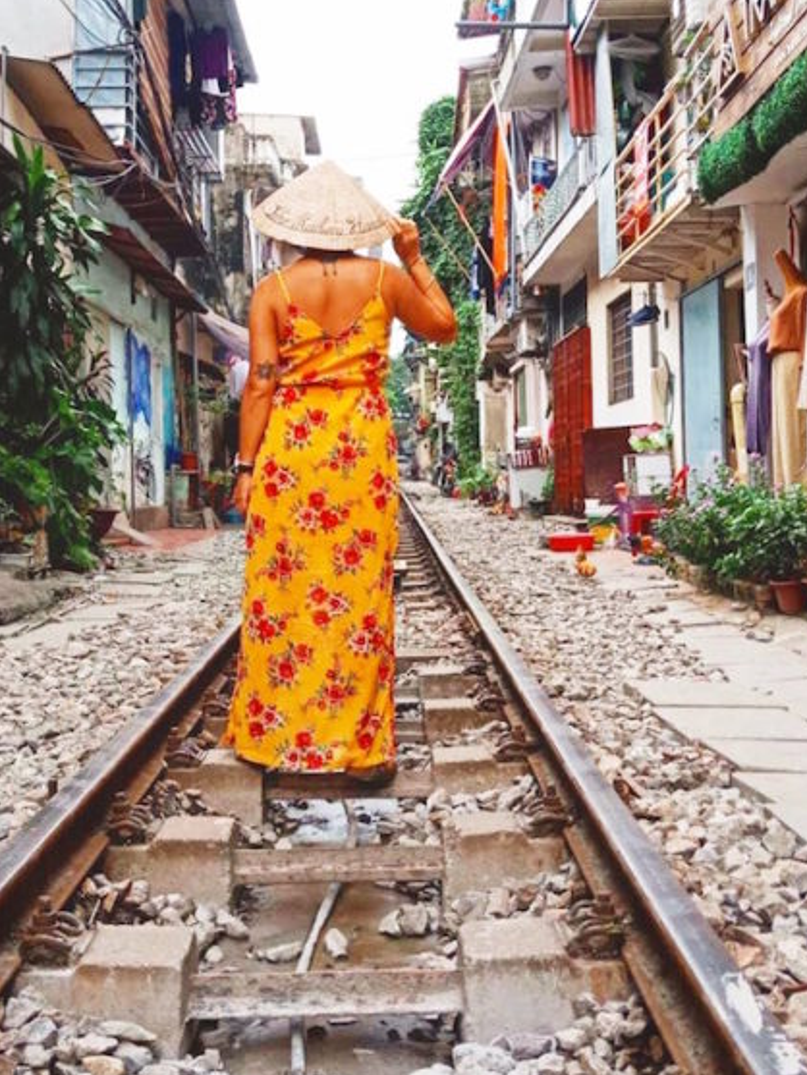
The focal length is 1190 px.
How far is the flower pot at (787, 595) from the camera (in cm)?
732.0
